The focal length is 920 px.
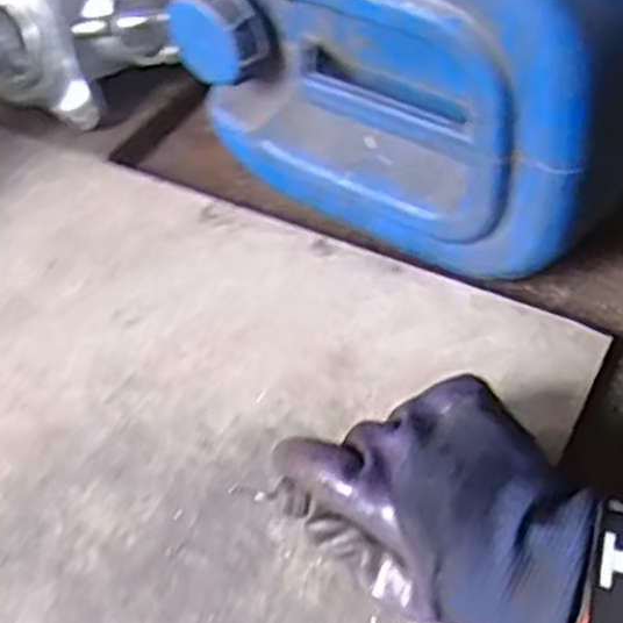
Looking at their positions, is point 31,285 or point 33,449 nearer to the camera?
point 33,449

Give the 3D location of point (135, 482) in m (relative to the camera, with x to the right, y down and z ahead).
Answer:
(-0.090, 0.087, 0.490)

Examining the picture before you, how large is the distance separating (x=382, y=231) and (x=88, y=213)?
0.201 meters

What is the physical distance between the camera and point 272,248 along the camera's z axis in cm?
59.4

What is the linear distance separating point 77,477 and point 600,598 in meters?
0.265

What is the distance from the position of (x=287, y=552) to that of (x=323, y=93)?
0.829 ft

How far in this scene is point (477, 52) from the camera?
44.4 cm

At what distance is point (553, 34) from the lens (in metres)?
0.423

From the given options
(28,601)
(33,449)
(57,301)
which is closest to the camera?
(28,601)

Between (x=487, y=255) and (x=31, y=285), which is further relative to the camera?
(x=31, y=285)

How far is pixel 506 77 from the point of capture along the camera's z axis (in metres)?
0.445

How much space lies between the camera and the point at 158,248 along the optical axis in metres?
0.609

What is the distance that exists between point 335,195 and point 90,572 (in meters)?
0.270

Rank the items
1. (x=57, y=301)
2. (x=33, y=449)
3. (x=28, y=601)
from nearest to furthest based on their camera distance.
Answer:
(x=28, y=601) → (x=33, y=449) → (x=57, y=301)

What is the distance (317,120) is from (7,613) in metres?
0.328

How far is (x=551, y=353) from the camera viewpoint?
52.5cm

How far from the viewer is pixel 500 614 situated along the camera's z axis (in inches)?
15.29

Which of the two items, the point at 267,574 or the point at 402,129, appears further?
the point at 402,129

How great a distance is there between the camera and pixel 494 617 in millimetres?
389

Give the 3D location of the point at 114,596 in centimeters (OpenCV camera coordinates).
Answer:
(-9.1, 13.2, 44.9)

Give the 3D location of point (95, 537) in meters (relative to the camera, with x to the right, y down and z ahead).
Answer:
(-0.105, 0.110, 0.471)

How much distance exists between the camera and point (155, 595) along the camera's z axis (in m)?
0.448

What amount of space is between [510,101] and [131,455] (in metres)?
0.270
